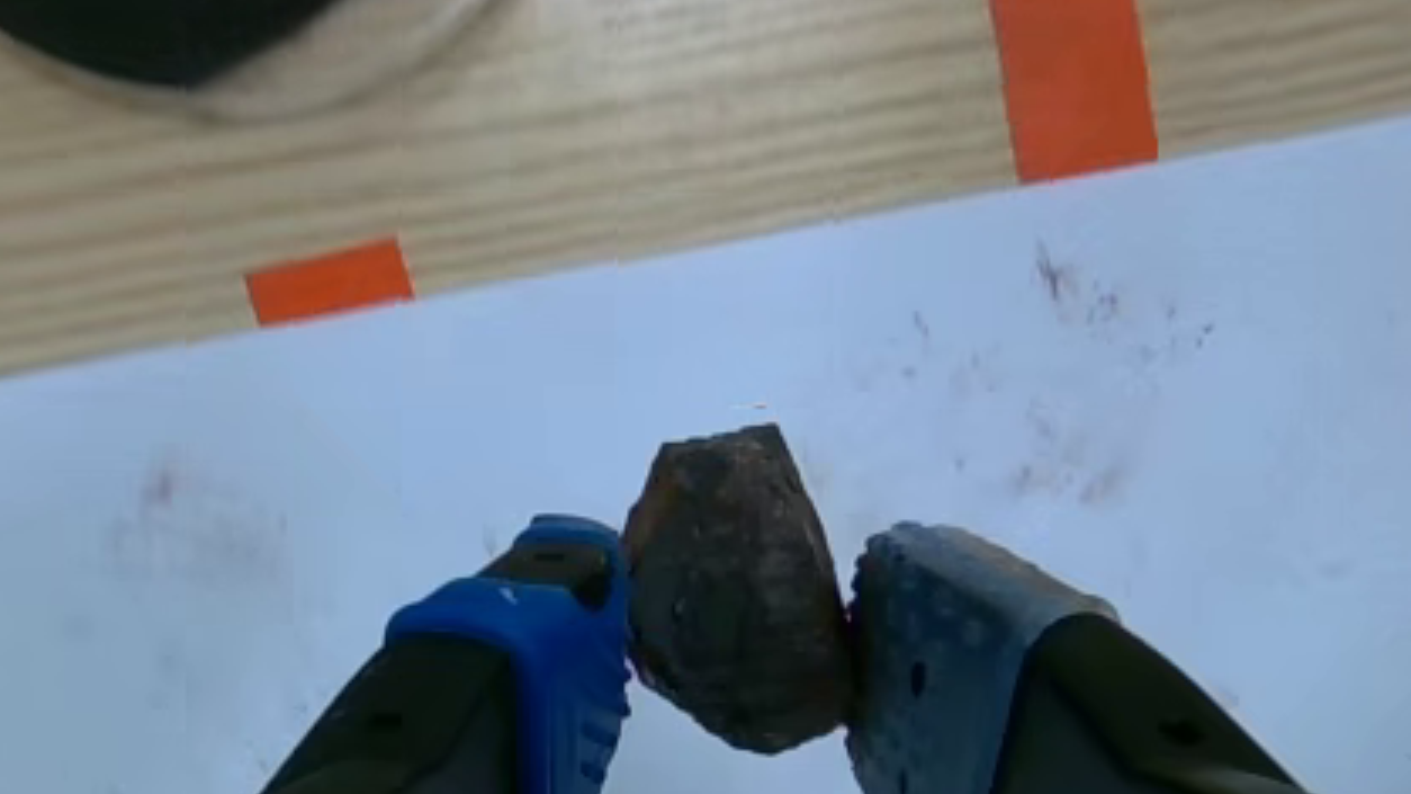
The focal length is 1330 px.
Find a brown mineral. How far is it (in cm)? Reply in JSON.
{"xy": [737, 592], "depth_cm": 13.4}
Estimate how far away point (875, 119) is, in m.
0.176
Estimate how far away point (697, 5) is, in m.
0.173
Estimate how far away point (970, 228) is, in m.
0.178
